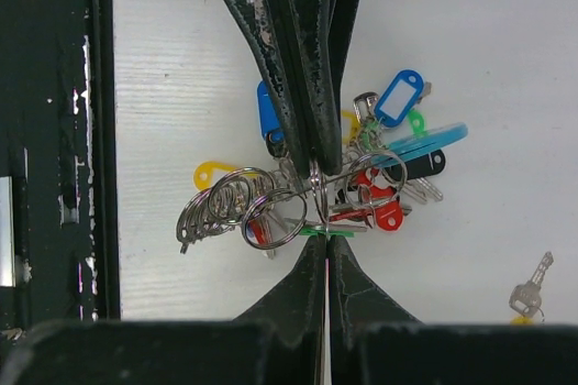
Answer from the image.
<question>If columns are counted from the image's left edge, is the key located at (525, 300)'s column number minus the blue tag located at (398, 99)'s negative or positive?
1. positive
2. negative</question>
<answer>1</answer>
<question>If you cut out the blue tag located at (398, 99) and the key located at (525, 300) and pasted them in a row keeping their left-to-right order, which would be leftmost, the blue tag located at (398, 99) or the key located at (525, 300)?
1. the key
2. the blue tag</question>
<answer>2</answer>
